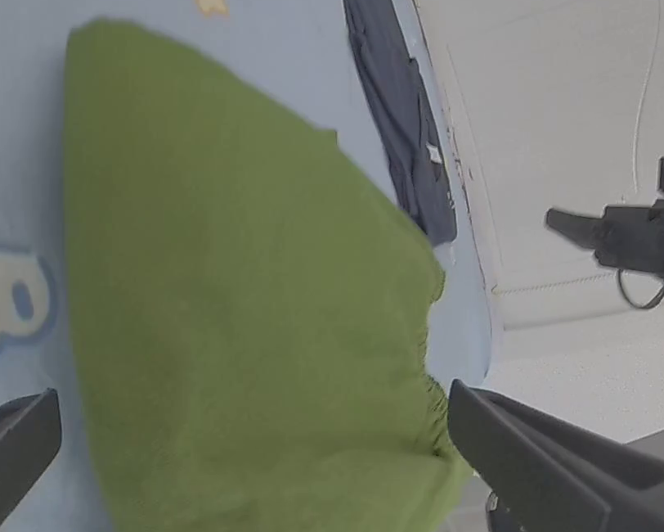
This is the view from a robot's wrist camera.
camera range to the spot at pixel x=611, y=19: 69.2 cm.
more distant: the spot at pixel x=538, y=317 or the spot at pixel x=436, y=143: The spot at pixel x=538, y=317.
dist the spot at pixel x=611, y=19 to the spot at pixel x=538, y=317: 60.6 cm.
